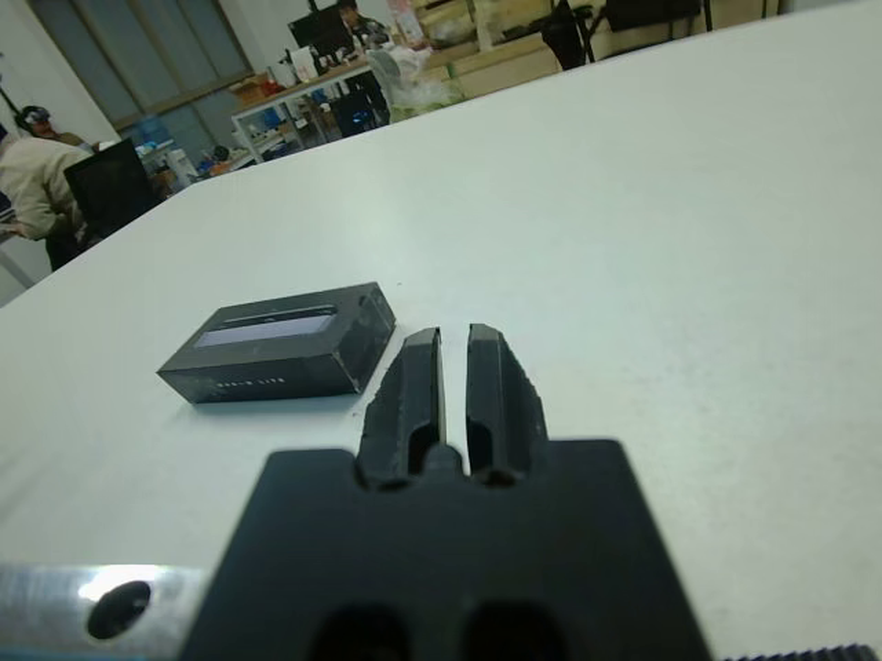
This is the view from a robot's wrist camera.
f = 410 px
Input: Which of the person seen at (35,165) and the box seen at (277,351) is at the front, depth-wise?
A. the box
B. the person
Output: A.
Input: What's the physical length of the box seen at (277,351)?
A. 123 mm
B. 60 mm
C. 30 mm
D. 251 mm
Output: A.
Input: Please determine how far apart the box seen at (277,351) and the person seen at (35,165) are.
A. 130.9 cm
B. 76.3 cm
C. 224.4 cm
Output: C.
